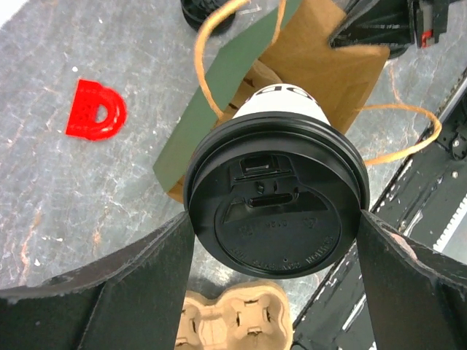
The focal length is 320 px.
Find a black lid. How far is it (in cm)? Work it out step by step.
Position in the image: (277, 189)
Opposite edges: (184, 194), (368, 194)
Apparent size = 368 - 184 = 184 px
True size ≈ 8.1 cm
Depth = focal length * true size / apparent size = 320 * 8.1 / 184 = 14.1 cm
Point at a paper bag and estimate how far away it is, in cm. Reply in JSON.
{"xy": [335, 73], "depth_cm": 36.5}
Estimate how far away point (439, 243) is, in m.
0.53
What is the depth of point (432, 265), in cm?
8.2
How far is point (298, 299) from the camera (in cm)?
50.5
